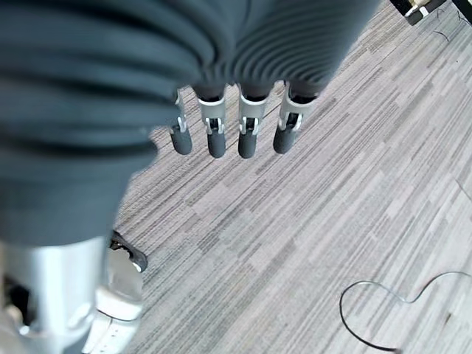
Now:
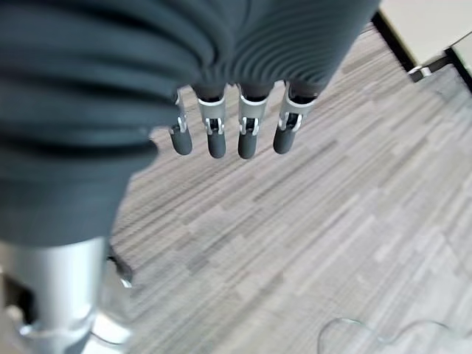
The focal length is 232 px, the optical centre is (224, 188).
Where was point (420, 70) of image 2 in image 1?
[418, 10]
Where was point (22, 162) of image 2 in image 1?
on the gripper
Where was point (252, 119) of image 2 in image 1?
on the gripper
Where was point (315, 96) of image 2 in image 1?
on the gripper
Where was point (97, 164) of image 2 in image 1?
on the gripper
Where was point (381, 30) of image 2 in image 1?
out of view
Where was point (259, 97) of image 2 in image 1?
on the gripper
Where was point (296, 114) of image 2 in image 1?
on the gripper
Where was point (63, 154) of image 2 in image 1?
on the gripper
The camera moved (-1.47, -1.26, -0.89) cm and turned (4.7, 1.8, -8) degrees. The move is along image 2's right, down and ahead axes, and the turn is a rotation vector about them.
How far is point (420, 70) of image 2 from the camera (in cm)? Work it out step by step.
Same point in image 1: (418, 10)
Lens distortion: small
With the camera's turn undone = (418, 10) rotated by (-4.7, -1.8, 8) degrees = (416, 68)
Parallax in x = 416 − 420 = -4 px, too small to triangulate
Depth by eye ≈ 104.2 cm
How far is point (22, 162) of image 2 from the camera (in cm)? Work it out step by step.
Same point in image 1: it moves with the camera, so can't triangulate
Depth by eye ≈ 6.0 cm
